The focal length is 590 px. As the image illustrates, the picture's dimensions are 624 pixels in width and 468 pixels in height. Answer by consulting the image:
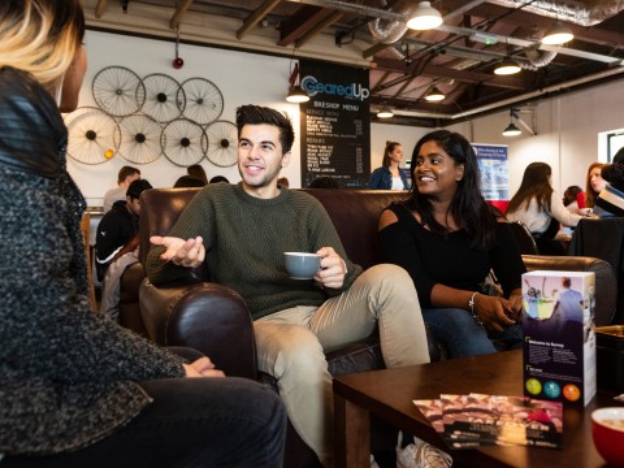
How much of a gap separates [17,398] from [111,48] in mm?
6189

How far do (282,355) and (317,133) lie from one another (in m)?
5.91

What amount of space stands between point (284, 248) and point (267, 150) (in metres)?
0.38

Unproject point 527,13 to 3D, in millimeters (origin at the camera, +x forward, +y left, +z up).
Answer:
(6665, -2465, 2524)

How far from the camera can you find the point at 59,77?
91 centimetres

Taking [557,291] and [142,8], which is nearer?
[557,291]

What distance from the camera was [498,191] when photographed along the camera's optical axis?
9.18 meters

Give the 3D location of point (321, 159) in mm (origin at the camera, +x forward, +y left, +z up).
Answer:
(7394, -124, 942)

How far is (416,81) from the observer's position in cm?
1010

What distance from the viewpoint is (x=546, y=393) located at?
45.5 inches

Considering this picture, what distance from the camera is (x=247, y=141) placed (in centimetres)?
219

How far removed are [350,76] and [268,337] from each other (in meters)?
6.33

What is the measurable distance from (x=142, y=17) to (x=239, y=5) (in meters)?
1.11

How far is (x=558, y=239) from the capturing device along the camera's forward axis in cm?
510

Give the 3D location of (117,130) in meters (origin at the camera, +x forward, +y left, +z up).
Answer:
(6.30, 2.07, 1.10)

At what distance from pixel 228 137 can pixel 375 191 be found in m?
4.46

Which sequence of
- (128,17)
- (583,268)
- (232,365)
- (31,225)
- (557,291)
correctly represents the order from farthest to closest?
(128,17), (583,268), (232,365), (557,291), (31,225)

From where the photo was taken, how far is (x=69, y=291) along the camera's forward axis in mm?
814

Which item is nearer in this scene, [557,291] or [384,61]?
[557,291]

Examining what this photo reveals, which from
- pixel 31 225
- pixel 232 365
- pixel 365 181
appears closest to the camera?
pixel 31 225

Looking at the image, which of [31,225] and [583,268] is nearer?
[31,225]

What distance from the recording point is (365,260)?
263cm

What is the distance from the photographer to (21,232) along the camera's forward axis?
74cm
